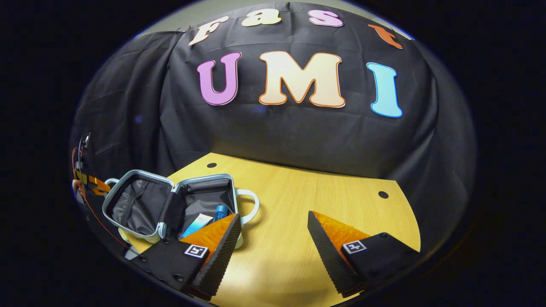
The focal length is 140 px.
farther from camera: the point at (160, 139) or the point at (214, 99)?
The point at (160, 139).
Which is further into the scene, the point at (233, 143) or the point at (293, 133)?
The point at (233, 143).
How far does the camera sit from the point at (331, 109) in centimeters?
52.1 cm.
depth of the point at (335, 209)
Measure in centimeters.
42.2 cm.
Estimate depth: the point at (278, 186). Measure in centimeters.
55.9 cm.
